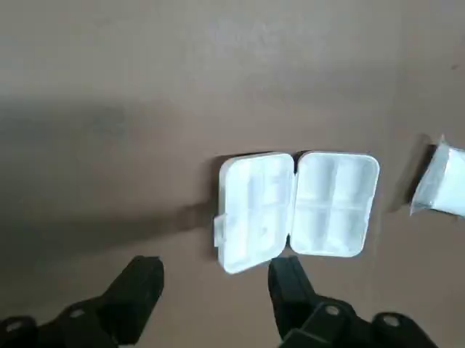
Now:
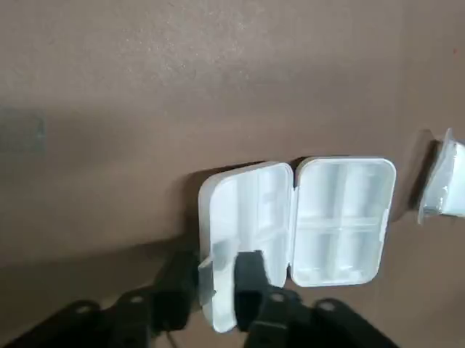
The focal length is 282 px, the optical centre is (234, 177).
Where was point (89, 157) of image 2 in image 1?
[147, 140]
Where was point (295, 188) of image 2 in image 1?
[295, 174]
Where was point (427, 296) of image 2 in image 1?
[423, 285]
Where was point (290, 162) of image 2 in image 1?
[293, 153]
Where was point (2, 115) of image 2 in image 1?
[98, 110]
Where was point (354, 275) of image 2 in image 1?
[343, 249]
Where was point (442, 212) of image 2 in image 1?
[433, 207]
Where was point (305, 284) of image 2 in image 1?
[301, 252]
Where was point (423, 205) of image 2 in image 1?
[415, 199]
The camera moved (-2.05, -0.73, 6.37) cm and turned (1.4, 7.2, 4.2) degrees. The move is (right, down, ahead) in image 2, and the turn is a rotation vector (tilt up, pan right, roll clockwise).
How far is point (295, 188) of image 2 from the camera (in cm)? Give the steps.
In image 1: (295, 174)
Lens distortion: small
With the camera's turn undone = (295, 174) rotated by (-1.4, -7.2, -4.2) degrees = (259, 178)
Parallax in x = 259 - 295 = -36 px
Pixels from centre = 259 - 234 = 25 px
Depth = (focal length * move right - pixels from centre * move ahead) / parallax = (282 * (-2.05) - 25 * 6.37) / (-36) = (-578.1 - 159.25) / (-36) = -737.35 / (-36) = 20.5 cm
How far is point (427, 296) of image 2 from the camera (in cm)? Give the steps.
In image 1: (423, 285)
Lens distortion: small
With the camera's turn undone = (423, 285) rotated by (-1.4, -7.2, -4.2) degrees = (384, 273)
Parallax in x = 384 - 427 = -43 px
Pixels from centre = 384 - 234 = 150 px
Depth = (focal length * move right - pixels from centre * move ahead) / parallax = (282 * (-2.05) - 150 * 6.37) / (-43) = (-578.1 - 955.5) / (-43) = -1533.6 / (-43) = 35.7 cm
